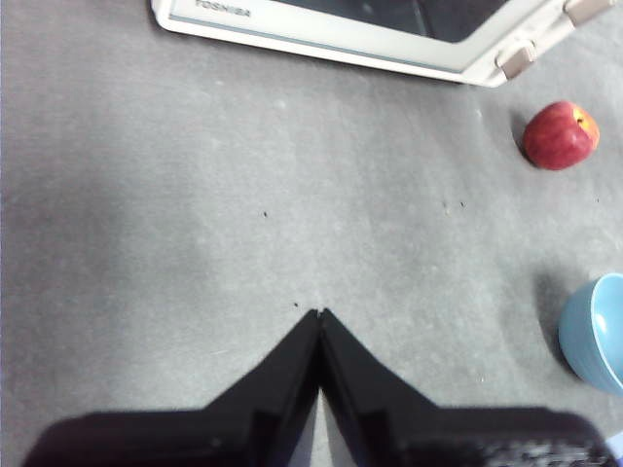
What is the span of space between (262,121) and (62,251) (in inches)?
7.09

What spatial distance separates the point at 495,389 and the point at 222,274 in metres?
0.26

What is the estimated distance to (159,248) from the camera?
0.967ft

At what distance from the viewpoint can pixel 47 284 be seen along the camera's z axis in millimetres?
258

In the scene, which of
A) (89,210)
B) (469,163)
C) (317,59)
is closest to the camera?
(89,210)

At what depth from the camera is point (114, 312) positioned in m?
0.27

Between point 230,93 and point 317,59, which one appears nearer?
point 230,93

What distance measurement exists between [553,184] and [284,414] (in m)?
0.55

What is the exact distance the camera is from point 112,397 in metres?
0.26

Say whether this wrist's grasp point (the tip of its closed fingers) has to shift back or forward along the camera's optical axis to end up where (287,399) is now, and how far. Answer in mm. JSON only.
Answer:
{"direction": "back", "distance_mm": 51}

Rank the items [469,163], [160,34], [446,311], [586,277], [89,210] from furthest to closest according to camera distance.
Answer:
[586,277]
[469,163]
[446,311]
[160,34]
[89,210]

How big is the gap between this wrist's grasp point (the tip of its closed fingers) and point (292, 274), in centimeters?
20.2

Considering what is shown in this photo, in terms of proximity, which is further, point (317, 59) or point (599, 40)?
point (599, 40)

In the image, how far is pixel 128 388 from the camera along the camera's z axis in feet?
0.85

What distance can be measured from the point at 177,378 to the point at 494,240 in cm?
33.4

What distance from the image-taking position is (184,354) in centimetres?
28.0

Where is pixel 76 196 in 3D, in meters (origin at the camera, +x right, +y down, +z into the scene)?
(-0.154, -0.024, 0.282)

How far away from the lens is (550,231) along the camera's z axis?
505 millimetres

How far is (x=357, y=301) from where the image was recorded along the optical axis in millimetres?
354

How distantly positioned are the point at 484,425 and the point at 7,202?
0.29 meters

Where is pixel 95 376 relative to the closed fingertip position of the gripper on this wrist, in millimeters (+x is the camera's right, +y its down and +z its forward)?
(-128, 55, 122)

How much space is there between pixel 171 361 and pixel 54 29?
0.24m

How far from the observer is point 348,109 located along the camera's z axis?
0.42 meters

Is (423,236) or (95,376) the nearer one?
(95,376)

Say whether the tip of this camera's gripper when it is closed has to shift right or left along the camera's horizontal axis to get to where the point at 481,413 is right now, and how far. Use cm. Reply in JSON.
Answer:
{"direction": "right", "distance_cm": 2.1}

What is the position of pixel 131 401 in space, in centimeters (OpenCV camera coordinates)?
(-10.9, 9.7, 25.8)

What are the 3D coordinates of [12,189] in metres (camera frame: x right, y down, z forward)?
(-0.184, -0.027, 0.266)
